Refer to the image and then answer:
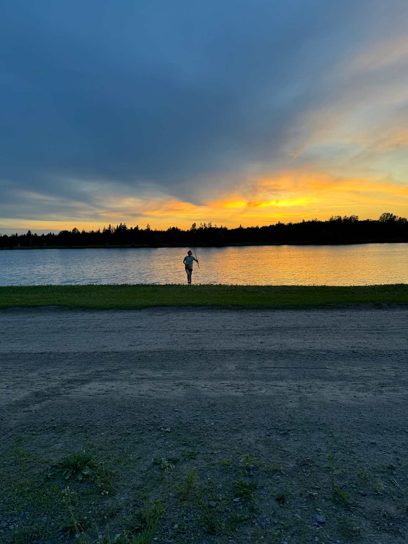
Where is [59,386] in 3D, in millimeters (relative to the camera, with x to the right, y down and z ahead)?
(-2282, 1809, 5306)

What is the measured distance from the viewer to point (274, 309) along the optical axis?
11.4 metres

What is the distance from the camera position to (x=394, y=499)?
2872 mm

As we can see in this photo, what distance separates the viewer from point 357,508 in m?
2.79

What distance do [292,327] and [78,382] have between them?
552cm

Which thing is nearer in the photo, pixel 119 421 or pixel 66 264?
pixel 119 421

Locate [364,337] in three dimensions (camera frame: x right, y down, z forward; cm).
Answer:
(371, 152, 777)

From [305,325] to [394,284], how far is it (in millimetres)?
11930

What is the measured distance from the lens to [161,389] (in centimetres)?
508

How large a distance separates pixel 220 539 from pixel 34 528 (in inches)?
58.1

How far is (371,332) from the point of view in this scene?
26.8ft

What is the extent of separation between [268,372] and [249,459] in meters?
2.41

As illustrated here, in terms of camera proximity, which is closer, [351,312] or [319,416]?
[319,416]

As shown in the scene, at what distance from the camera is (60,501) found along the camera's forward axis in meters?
2.93

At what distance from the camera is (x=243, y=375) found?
18.4ft

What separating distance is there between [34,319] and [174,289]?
7.75 metres

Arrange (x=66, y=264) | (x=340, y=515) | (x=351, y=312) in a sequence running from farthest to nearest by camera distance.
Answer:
1. (x=66, y=264)
2. (x=351, y=312)
3. (x=340, y=515)

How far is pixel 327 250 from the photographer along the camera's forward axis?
79286 millimetres

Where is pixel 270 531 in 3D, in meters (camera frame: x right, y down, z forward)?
(0.52, 2.02, 2.60)

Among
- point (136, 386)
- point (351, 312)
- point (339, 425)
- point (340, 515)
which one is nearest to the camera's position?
point (340, 515)

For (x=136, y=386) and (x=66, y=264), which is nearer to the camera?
(x=136, y=386)

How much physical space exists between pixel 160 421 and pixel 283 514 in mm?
1876

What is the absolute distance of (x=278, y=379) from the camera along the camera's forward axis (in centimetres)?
538
